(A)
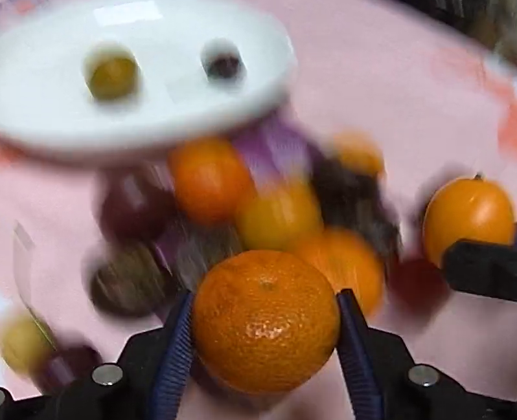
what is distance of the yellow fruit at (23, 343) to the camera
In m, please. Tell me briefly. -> About 0.131 metres from the camera.
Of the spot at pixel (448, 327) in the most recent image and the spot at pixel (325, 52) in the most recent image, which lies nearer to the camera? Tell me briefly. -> That's the spot at pixel (448, 327) in the most recent image.
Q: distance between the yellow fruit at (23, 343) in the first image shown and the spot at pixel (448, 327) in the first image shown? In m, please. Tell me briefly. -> roughly 0.191 metres
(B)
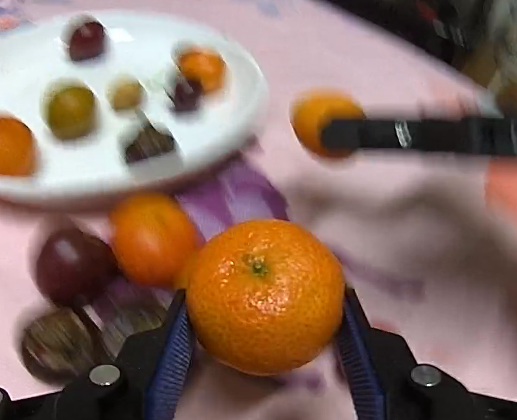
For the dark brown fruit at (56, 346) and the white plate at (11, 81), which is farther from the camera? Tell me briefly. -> The farther one is the white plate.
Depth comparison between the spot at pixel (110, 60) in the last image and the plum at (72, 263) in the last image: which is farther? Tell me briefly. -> The spot at pixel (110, 60) in the last image is further away.
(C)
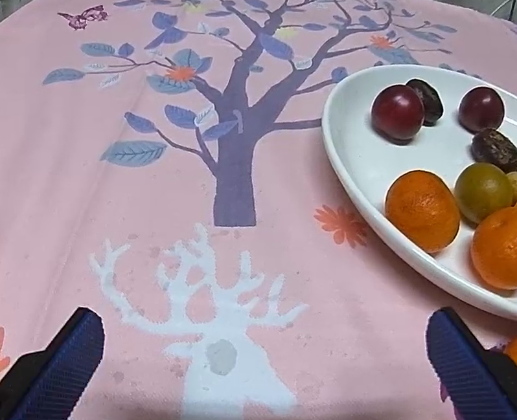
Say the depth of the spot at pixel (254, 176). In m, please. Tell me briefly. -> 0.245 metres from the camera.
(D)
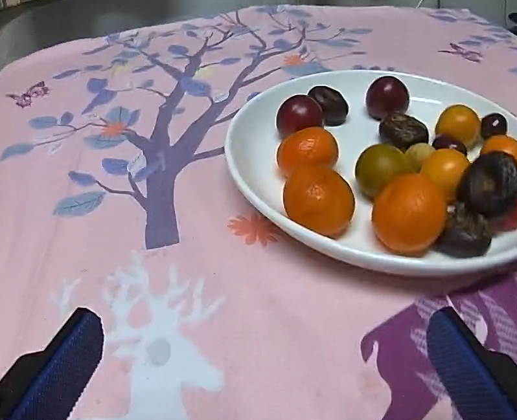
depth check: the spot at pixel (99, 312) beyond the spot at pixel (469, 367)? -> yep
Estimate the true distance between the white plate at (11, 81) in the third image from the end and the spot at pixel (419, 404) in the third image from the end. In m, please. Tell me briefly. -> It's about 0.351 metres.
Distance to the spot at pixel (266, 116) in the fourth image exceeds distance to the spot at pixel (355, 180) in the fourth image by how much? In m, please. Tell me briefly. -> I'd say 0.045 metres.
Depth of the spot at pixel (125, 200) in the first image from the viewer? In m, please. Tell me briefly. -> Looks like 0.171 metres.
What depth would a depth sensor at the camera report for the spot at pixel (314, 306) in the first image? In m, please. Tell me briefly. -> Looks like 0.100 metres.
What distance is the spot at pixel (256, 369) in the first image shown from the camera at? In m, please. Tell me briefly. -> Roughly 0.094 metres from the viewpoint.
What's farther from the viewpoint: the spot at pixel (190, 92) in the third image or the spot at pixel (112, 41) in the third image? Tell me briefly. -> The spot at pixel (112, 41) in the third image is farther.
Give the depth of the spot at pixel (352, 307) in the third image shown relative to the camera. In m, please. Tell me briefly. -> It's 0.186 metres away.
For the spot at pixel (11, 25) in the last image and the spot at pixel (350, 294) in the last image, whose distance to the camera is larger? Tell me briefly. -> That's the spot at pixel (11, 25) in the last image.
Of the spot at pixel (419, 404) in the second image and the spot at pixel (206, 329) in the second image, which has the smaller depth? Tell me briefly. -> The spot at pixel (419, 404) in the second image is nearer.
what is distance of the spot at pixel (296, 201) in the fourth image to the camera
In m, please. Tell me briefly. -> About 0.222 metres from the camera.
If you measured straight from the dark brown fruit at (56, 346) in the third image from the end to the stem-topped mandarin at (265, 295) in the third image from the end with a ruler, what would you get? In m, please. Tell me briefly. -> Around 0.097 metres, point to point.
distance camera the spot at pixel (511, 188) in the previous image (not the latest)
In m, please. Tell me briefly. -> The spot at pixel (511, 188) in the previous image (not the latest) sits about 0.205 metres away.
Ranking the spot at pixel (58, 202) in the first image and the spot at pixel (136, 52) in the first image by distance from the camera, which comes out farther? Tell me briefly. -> It's the spot at pixel (136, 52) in the first image.
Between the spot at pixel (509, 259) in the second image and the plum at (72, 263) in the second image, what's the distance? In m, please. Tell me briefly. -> Looks like 0.262 metres.
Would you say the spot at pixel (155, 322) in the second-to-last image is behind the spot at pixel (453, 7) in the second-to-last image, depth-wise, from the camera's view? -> nope
